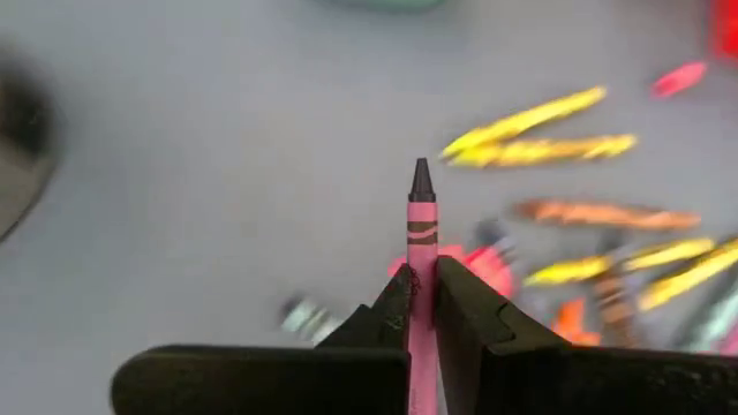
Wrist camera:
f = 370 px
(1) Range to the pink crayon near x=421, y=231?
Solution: Roughly 10.0 cm.
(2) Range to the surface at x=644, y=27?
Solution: Roughly 23.6 cm.
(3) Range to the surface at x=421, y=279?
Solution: Roughly 9.2 cm.
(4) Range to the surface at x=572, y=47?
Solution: Roughly 22.1 cm.
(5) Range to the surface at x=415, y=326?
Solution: Roughly 9.1 cm.
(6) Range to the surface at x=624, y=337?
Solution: Roughly 16.3 cm.
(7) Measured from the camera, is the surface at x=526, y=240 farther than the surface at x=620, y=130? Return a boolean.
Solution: False
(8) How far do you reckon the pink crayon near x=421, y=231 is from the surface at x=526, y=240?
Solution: Roughly 9.5 cm.
